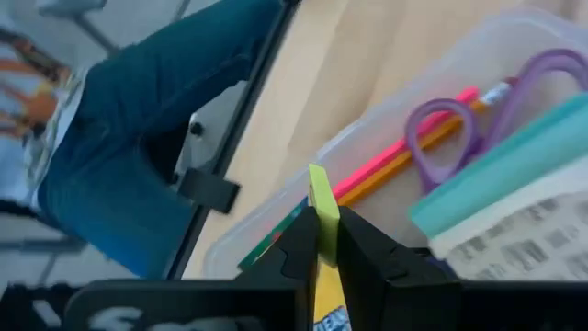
Q: Say the depth of point (441, 263). (in mm) Number only.
A: 136
Q: Who is nearer to the camera, the orange pencil seen at (392, 168) or point (192, 245)?
A: orange pencil seen at (392, 168)
Q: What is the Euclidean distance between the red pen seen at (372, 167) and the orange pencil seen at (392, 168)? (in mm) Number only.
A: 11
Q: From the camera's point of view, is the red pen seen at (372, 167) or point (194, 85) farther away?
A: point (194, 85)
Q: which is nearer, point (184, 45) or point (420, 164)
A: point (420, 164)
Q: distance camera point (440, 100)
(in mm) Number only.
A: 152
